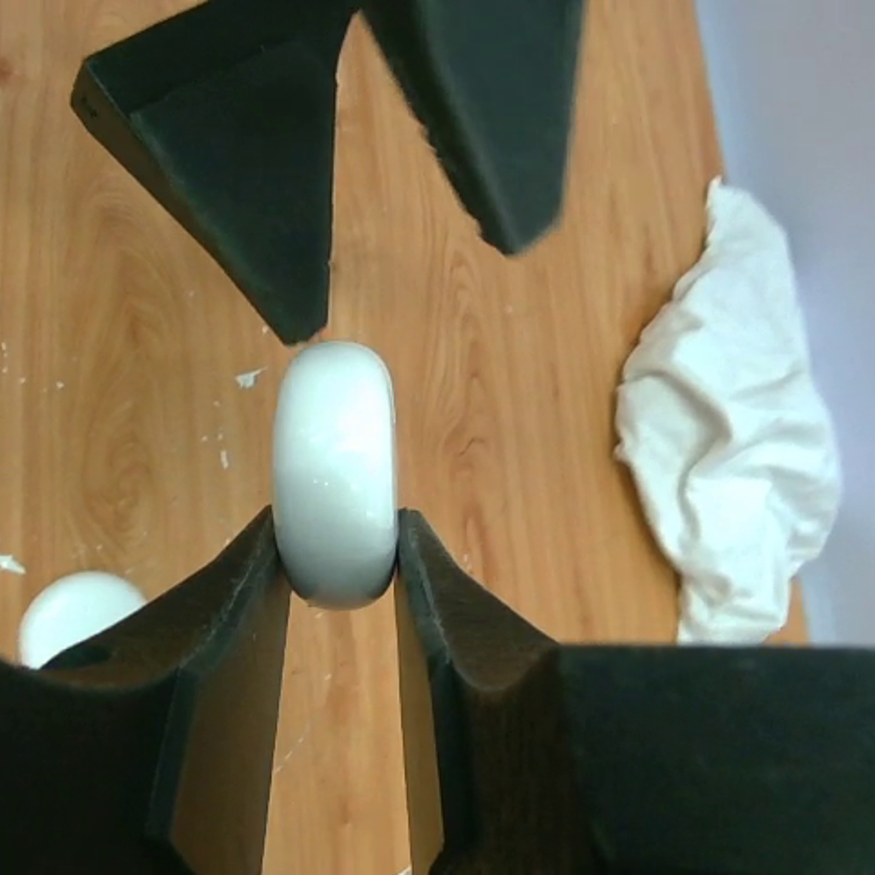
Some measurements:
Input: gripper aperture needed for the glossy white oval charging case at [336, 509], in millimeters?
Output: Around 19 mm across.
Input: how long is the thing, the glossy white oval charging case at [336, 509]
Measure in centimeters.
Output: 4.5 cm, roughly.
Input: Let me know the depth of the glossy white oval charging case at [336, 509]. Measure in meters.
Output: I'd estimate 0.111 m.
